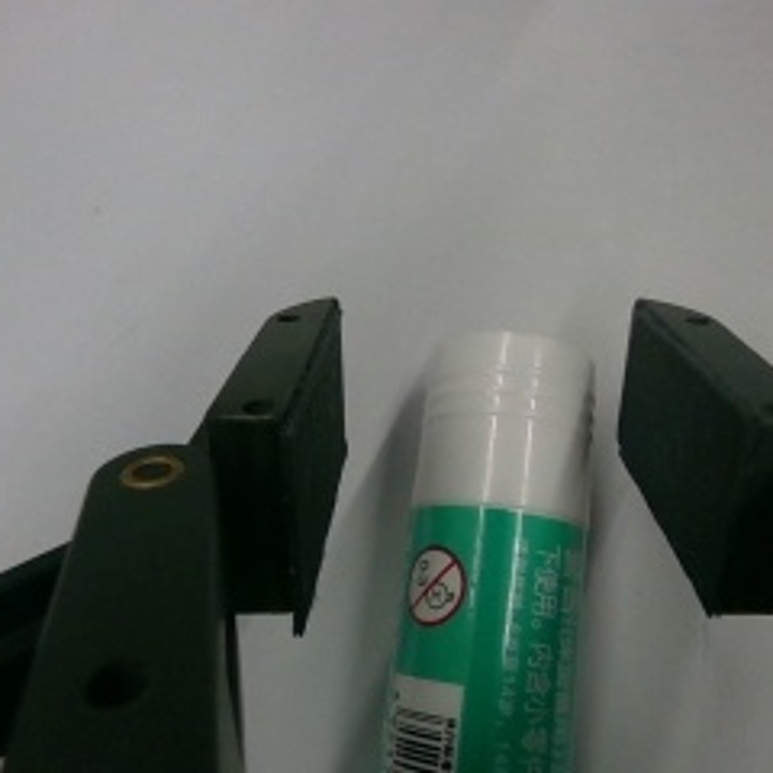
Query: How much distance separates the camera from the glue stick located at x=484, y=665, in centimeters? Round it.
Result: 9 cm.
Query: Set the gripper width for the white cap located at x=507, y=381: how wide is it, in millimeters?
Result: 24 mm.
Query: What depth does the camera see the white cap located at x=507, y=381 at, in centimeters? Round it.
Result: 10 cm.
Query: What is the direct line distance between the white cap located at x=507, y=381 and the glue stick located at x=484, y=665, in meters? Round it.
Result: 0.04 m.
